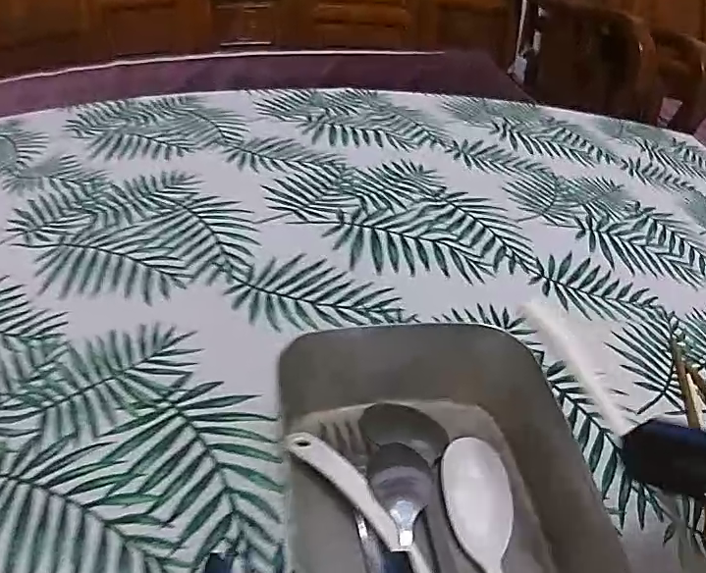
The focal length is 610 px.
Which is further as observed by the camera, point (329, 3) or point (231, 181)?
point (329, 3)

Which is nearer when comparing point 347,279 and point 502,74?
point 347,279

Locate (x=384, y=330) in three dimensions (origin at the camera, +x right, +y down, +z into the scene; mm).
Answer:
(15, 20, 281)

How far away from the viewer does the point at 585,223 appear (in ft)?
1.657

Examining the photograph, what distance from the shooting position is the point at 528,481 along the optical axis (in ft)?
0.901

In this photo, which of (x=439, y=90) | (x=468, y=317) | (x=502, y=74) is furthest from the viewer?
(x=502, y=74)

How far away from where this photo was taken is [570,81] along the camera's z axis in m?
1.014

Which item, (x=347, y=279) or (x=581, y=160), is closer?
(x=347, y=279)

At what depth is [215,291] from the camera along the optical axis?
378mm

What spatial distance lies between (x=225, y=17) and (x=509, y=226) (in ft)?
3.202

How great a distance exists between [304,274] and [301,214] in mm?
78

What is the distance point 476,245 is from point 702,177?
0.426m

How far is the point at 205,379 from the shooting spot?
0.318m

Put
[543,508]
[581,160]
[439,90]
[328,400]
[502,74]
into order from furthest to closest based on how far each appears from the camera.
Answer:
[502,74]
[439,90]
[581,160]
[328,400]
[543,508]

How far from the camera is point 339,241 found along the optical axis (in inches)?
17.07

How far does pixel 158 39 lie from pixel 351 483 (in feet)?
3.952

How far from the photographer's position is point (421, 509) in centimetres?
25.3

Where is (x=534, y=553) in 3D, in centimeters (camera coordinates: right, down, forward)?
(8.6, 11.8, 24.8)

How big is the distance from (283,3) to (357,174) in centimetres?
87.5

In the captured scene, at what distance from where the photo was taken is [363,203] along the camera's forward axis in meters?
0.482

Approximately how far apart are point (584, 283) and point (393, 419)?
0.216 meters

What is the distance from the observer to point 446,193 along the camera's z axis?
0.511m

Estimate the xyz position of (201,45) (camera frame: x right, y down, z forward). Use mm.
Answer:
(-309, -534, 1207)
